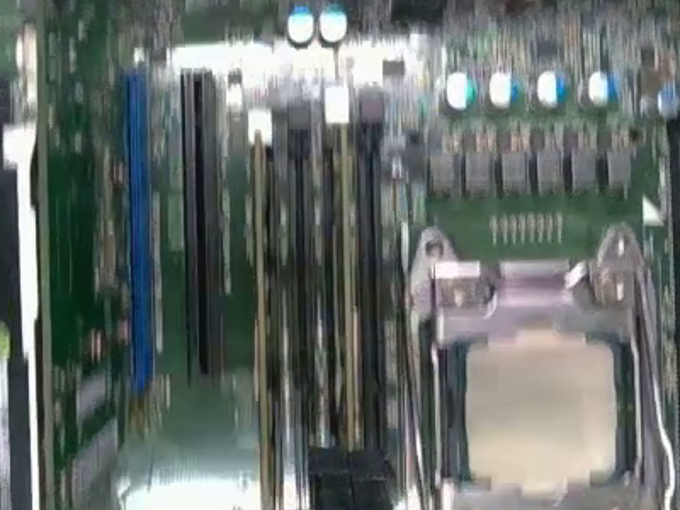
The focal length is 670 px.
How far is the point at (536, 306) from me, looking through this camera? Close to 199 millimetres.
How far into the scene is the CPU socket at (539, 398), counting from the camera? Looks like 198 millimetres.
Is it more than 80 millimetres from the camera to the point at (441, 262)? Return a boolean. true
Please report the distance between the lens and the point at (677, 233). About 205 millimetres.
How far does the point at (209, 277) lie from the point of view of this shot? The depth is 197 millimetres.
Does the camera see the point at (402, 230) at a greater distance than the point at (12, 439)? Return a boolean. true
